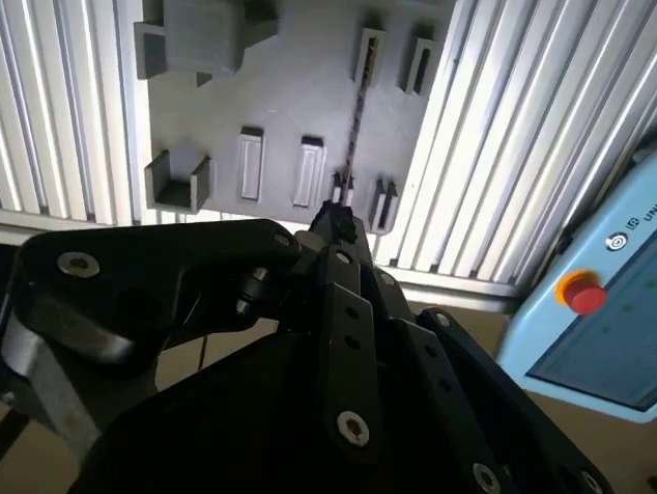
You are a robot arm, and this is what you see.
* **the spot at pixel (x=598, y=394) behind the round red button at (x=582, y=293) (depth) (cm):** 9.5
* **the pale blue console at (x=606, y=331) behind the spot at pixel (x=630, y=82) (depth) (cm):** 8.0
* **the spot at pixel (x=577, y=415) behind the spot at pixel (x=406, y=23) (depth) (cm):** 20.1
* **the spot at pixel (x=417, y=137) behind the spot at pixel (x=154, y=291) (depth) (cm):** 24.4
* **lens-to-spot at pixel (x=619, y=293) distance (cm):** 36.1
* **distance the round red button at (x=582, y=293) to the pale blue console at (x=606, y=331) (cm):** 8.5
